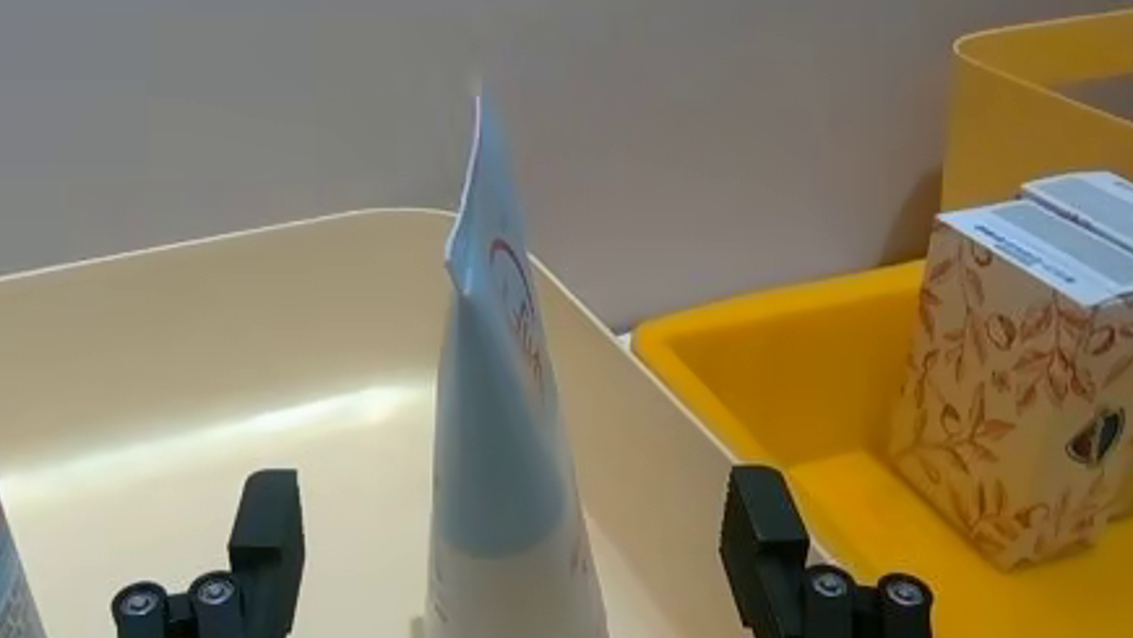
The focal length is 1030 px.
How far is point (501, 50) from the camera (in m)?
0.388
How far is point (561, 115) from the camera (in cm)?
41.0
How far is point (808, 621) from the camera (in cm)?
15.0
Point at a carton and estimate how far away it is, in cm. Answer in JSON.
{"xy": [1035, 381], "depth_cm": 29.2}
